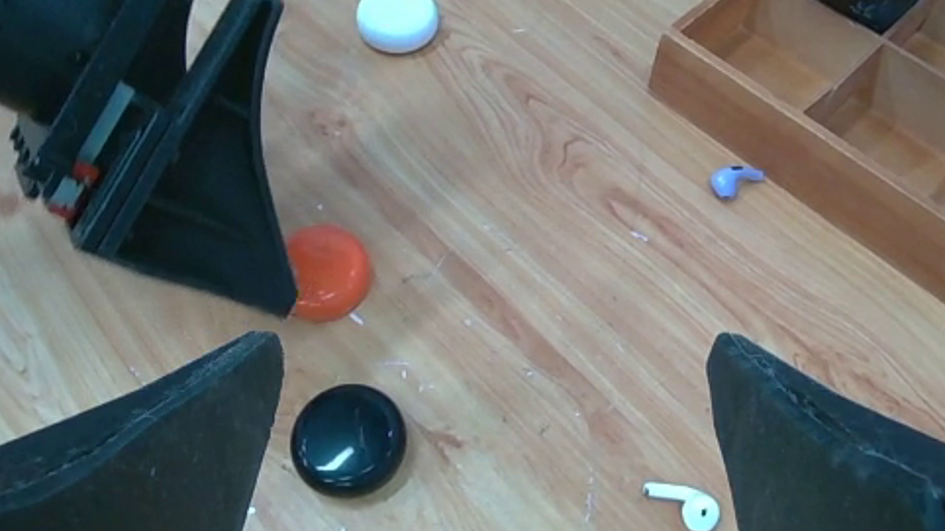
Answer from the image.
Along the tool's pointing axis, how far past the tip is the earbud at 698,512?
The earbud at 698,512: 45 mm.

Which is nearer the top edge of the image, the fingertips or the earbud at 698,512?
The fingertips are closer to the top edge than the earbud at 698,512.

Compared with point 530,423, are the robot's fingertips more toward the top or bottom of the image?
The robot's fingertips are nearer the top of the image than point 530,423.

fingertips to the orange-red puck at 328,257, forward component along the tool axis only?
Something like 154 mm.

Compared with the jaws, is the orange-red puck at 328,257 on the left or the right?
That's left.

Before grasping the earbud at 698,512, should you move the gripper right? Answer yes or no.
yes

